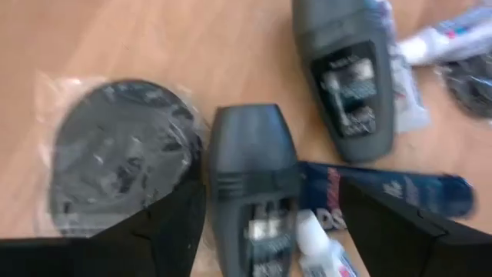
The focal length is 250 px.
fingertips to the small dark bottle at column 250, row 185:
10 mm.
